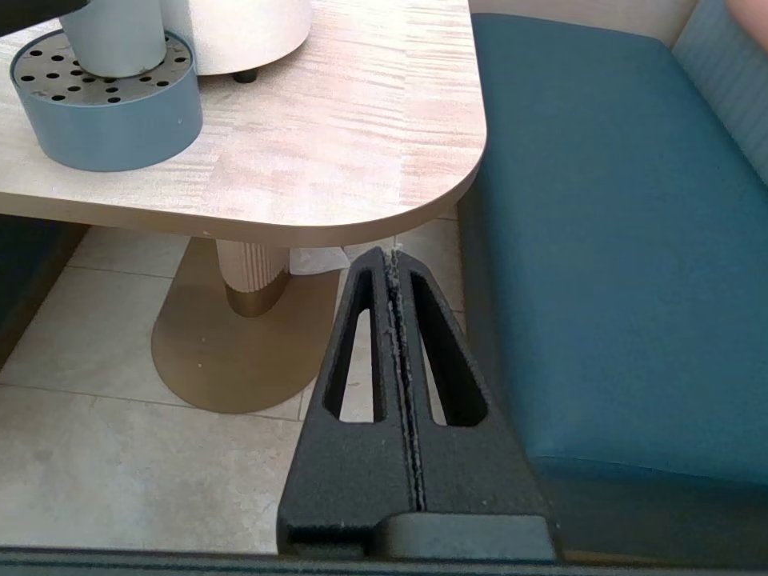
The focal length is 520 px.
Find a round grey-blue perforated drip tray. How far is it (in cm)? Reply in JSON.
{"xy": [111, 122], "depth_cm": 33.2}
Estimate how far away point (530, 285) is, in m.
0.733
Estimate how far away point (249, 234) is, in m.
0.341
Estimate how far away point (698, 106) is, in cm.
106.9
